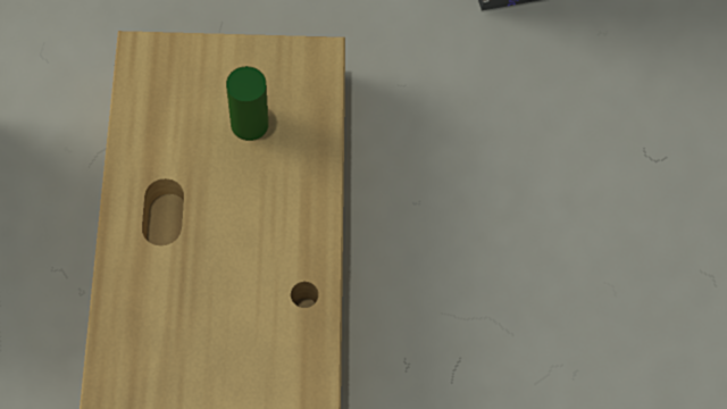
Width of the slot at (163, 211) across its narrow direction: 1.0cm
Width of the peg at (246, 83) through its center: 1.0cm
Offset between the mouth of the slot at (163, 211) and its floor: 1.0cm
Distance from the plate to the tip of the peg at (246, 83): 2.2cm
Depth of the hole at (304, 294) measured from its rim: 1.2cm
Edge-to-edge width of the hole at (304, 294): 0.7cm
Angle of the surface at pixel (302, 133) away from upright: 90 degrees
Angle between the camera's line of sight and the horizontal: 66 degrees
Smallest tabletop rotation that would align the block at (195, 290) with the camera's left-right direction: 90 degrees
